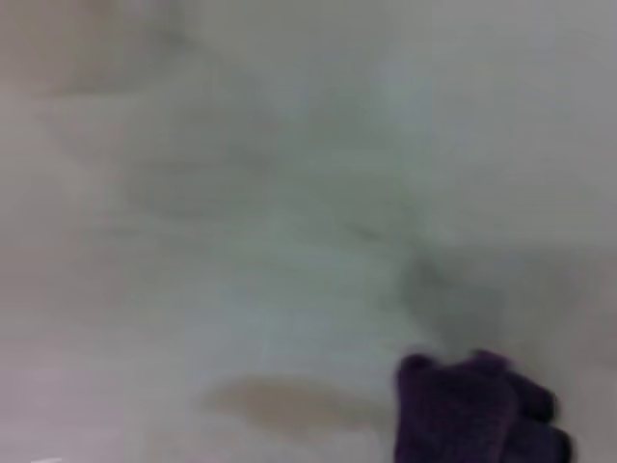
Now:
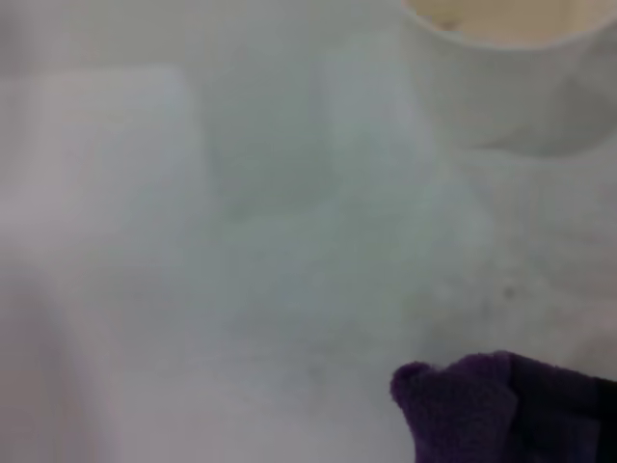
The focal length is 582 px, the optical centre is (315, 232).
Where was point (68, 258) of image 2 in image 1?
out of view
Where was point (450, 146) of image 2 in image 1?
[10, 102]
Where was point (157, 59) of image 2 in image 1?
out of view
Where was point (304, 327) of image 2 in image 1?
out of view
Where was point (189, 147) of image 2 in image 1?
out of view
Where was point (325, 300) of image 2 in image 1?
out of view
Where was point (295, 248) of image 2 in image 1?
out of view
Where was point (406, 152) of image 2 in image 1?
out of view
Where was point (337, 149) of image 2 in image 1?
out of view
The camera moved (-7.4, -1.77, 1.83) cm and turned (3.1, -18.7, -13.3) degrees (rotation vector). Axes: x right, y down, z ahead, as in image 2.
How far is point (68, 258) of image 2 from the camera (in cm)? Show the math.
In image 1: out of view, so can't triangulate
Depth by eye ≈ 21.8 cm
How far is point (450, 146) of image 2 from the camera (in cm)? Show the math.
In image 1: (10, 102)
Lens distortion: small
With the camera's turn undone = (10, 102) rotated by (-3.1, 18.7, 13.3) degrees = (253, 107)
Shift in x = 253 − 450 = -197 px
Pixels from centre = 253 − 315 = -62 px
Depth = (focal length × move right − pixels from centre × move ahead) / shift = (582 × (-7.4) − (-62) × 1.83) / (-197) = (-4306.8 − (-113.46)) / (-197) = -4193.34 / (-197) = 21.3 cm
